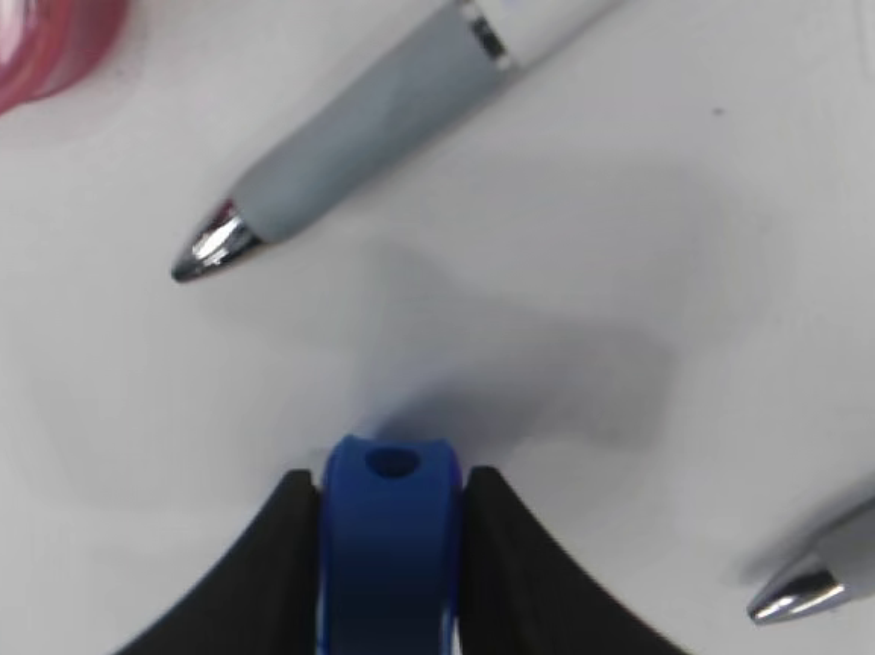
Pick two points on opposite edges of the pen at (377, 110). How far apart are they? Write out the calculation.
True size: about 1.1 cm
Endpoints: (356, 80), (407, 152)
Apparent size = sqrt((407 - 356)^2 + (152 - 80)^2) = 88 px
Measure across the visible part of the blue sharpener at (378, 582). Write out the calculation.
True size: about 1.9 cm
Endpoints: (318, 580), (457, 585)
Apparent size = sqrt((457 - 318)^2 + (585 - 580)^2) = 139 px
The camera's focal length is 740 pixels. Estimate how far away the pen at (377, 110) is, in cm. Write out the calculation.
Depth = focal length * true size / apparent size = 740 * 1.1 / 88 = 9.3 cm
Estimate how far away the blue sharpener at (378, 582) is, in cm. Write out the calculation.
Depth = focal length * true size / apparent size = 740 * 1.9 / 139 = 10.1 cm
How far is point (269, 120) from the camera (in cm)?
10.5
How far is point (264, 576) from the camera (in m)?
0.085
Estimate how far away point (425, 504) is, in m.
0.102
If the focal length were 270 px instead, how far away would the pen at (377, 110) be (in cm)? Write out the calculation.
Depth = focal length * true size / apparent size = 270 * 1.1 / 88 = 3.4 cm
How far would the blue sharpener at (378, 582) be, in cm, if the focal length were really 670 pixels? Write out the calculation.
Depth = focal length * true size / apparent size = 670 * 1.9 / 139 = 9.2 cm
